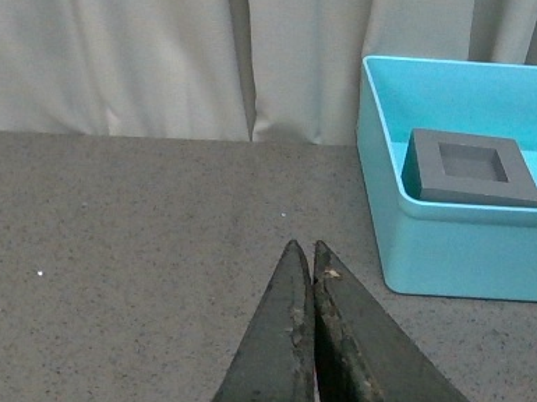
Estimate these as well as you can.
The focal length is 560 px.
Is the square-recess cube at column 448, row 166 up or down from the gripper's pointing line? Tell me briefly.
Shift down.
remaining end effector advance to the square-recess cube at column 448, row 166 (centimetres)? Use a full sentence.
Only counting the approach direction, the square-recess cube at column 448, row 166 is forward of the fingertip plane by 32.3 centimetres.
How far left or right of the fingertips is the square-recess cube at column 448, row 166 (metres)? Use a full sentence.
The off-center distance of the square-recess cube at column 448, row 166 from the gripper centerline is 0.162 metres to the right.
